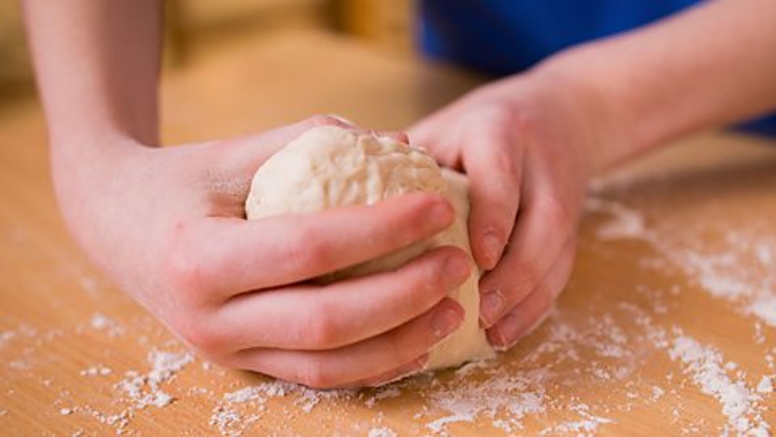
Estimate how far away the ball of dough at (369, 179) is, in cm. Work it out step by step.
Edges: (262, 164), (494, 353)
Real size ≈ 8.8 cm
Size in pixels = √((494 - 262)² + (353 - 164)²) = 299 px
Focal length ≈ 1330 px
Depth = focal length · real size / size in pixels = 1330 · 8.8 / 299 = 39.1 cm
